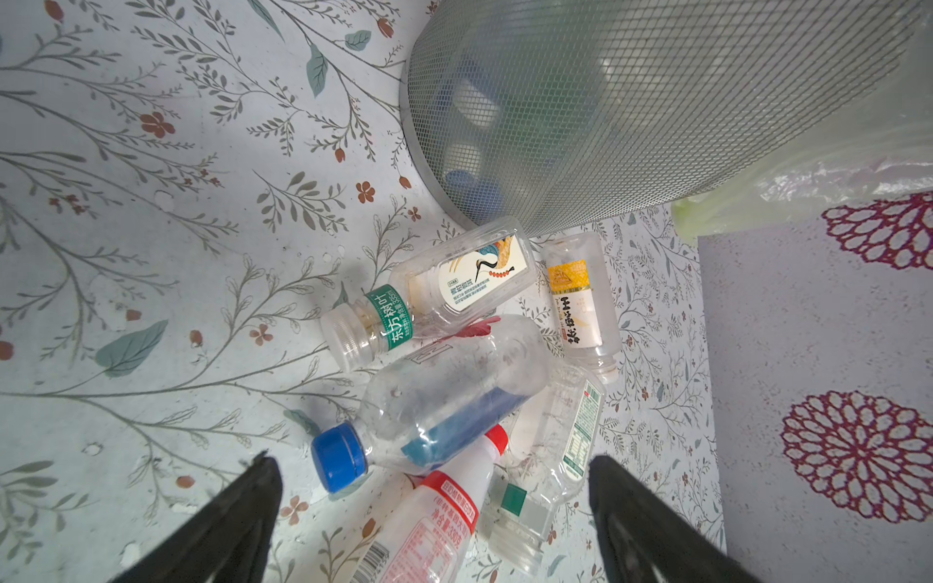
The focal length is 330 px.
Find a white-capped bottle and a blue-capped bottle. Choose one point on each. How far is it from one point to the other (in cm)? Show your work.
White-capped bottle: pixel (448, 286), depth ≈ 21.9 cm
Blue-capped bottle: pixel (439, 397), depth ≈ 19.8 cm
Difference in the image plane ≈ 6.4 cm
Depth difference = 21.9 − 19.8 = 2.1 cm
Straight-line distance = √(difference in the image plane² + depth difference²) = √(6.4² + 2.1²) = 6.7 cm
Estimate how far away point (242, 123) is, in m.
0.216
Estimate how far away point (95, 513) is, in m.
0.155
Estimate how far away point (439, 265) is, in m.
0.220
